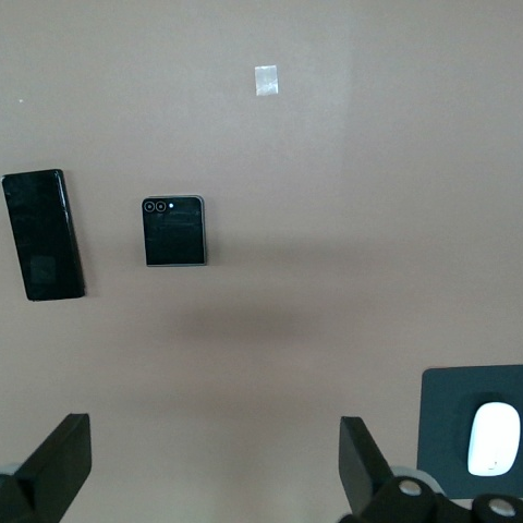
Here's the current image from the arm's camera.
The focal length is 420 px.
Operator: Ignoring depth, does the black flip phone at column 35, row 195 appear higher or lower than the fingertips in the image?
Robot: In the image, the black flip phone at column 35, row 195 appears higher than the fingertips.
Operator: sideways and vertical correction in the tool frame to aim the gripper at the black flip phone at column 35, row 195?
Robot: Shift 9.3 inches left and 4.6 inches up.
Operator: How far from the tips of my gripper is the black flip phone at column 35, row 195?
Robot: My estimate: 17.0 inches.
